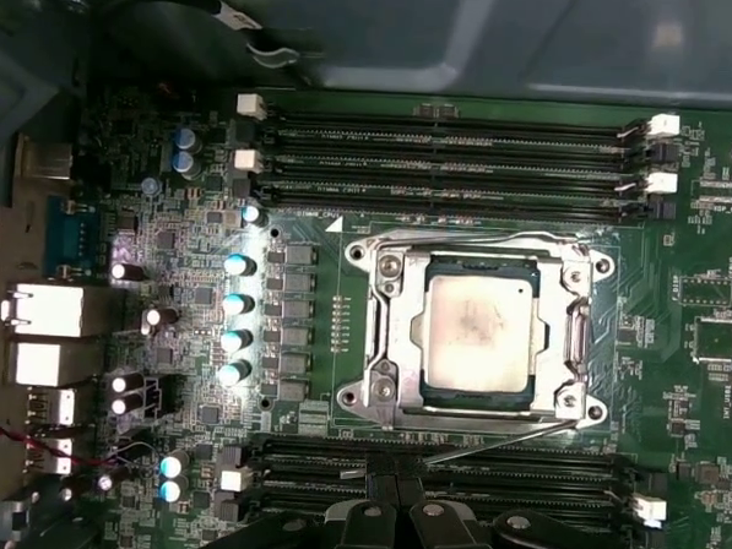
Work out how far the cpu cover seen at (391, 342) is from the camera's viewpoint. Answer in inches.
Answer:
7 inches
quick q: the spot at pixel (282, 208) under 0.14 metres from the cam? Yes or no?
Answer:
no
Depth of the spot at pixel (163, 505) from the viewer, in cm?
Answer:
19 centimetres
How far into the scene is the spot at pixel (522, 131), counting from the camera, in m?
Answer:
0.18 metres
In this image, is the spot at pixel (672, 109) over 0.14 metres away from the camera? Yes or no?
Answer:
yes
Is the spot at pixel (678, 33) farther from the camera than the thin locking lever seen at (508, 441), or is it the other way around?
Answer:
the thin locking lever seen at (508, 441)
